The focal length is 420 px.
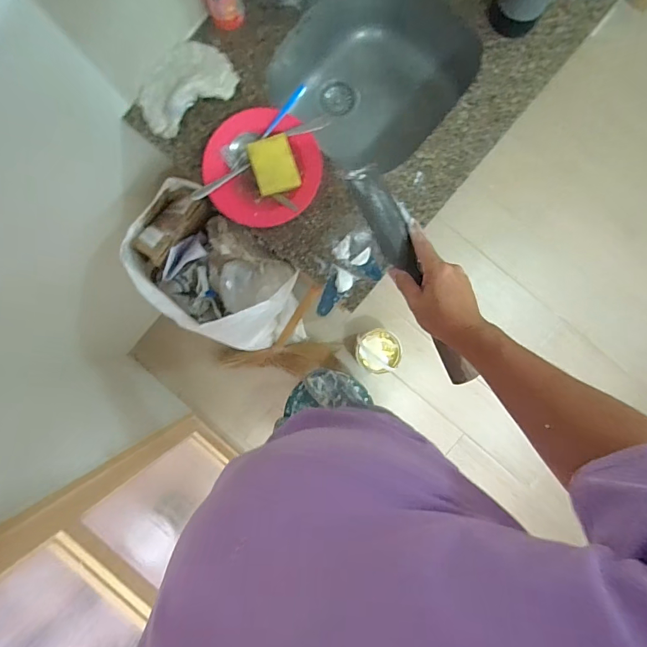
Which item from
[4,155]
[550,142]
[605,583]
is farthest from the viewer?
[550,142]

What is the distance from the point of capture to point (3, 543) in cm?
70.4

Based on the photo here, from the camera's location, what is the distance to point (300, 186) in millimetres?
770

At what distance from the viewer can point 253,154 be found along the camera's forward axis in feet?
2.474

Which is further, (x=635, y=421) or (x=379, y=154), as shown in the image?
(x=379, y=154)

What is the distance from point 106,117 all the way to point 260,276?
0.511m

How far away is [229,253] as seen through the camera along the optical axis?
97.1 cm

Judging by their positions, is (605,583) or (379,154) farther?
(379,154)

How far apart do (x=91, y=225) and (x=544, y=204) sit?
1733mm

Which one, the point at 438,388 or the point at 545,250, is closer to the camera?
the point at 438,388

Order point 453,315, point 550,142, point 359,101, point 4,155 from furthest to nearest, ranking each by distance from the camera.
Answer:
1. point 550,142
2. point 359,101
3. point 4,155
4. point 453,315

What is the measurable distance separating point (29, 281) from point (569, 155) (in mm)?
1908

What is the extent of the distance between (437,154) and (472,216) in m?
1.256

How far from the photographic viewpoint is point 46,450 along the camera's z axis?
96.7 cm

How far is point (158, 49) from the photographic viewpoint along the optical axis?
0.763m

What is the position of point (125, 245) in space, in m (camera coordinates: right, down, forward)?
(-0.428, -0.169, 0.901)

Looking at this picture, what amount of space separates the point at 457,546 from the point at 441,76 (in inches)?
39.04

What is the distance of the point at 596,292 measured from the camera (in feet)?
6.080

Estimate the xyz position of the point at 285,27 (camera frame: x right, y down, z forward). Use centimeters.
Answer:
(-7.2, -55.6, 78.4)

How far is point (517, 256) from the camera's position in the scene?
76.48 inches

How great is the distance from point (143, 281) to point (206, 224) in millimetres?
199

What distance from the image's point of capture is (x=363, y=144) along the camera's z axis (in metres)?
1.063

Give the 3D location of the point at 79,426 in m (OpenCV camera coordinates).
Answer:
(-0.625, 0.265, 1.067)
